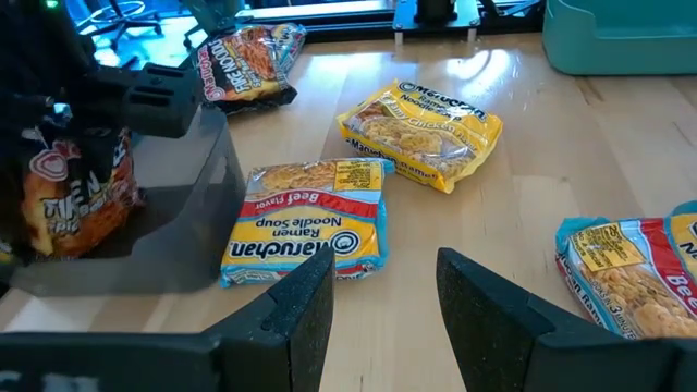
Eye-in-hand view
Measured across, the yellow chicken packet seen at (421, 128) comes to 0.137 m.
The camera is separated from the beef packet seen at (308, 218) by 0.279 m.
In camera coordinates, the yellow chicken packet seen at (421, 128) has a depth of 0.334 m.
